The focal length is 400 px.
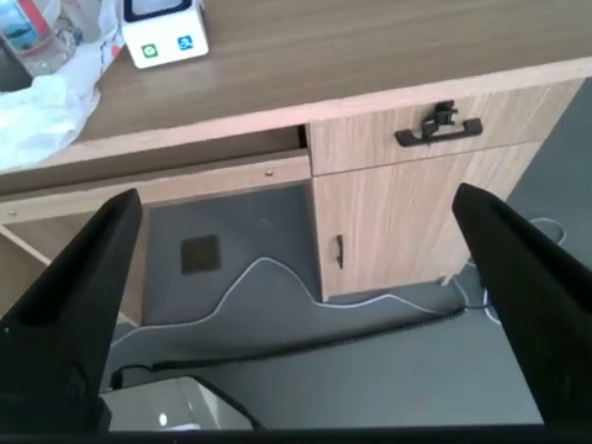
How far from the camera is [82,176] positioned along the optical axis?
0.554m

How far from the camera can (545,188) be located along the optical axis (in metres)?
1.322

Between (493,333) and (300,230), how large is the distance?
22.48 inches

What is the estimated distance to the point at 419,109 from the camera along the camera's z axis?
1.643 feet

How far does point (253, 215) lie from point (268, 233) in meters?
0.082

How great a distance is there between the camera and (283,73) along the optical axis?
478mm

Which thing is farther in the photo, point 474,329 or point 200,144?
point 474,329

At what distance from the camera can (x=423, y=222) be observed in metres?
0.747

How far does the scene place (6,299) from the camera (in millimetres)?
948

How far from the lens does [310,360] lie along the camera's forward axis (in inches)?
40.63

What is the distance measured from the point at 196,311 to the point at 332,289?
0.395 metres

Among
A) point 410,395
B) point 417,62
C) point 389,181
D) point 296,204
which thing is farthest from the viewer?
point 296,204

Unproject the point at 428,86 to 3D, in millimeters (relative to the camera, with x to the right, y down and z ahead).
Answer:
(145, -150, 456)

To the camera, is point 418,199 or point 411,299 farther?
point 411,299

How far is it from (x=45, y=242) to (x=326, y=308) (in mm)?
687

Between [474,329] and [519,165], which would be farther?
[474,329]

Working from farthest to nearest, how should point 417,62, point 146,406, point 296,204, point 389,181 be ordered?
1. point 296,204
2. point 146,406
3. point 389,181
4. point 417,62

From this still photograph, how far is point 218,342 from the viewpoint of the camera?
3.427 ft

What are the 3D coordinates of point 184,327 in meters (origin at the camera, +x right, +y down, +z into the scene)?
(-0.302, 0.284, 1.070)

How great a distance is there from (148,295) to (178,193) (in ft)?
2.163

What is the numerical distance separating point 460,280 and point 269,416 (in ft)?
2.005

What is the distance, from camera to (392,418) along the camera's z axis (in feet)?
3.159

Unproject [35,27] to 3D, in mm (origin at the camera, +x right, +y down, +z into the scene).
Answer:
(-324, -242, 472)
